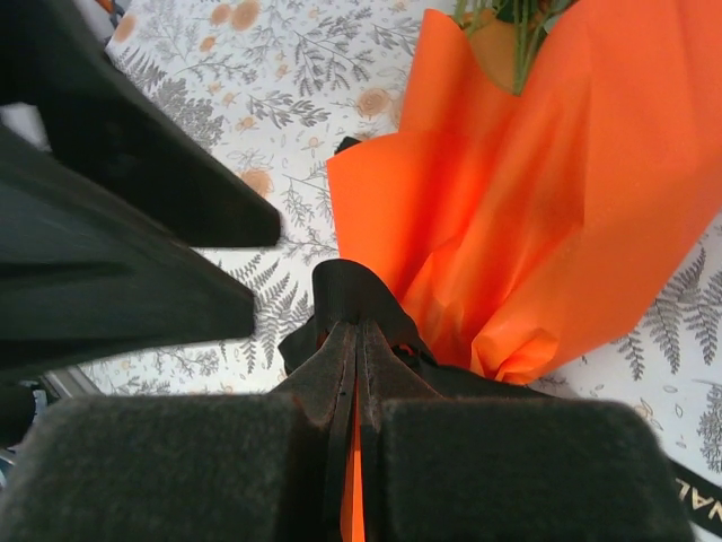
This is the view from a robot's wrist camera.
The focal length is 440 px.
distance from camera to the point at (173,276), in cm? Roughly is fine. 11 cm.
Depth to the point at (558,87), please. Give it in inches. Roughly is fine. 9 in.
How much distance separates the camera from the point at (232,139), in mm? 458 mm.
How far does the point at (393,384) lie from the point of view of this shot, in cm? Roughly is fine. 9 cm.
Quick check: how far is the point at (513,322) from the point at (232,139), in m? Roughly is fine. 0.35 m.
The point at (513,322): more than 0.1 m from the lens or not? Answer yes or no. Yes.
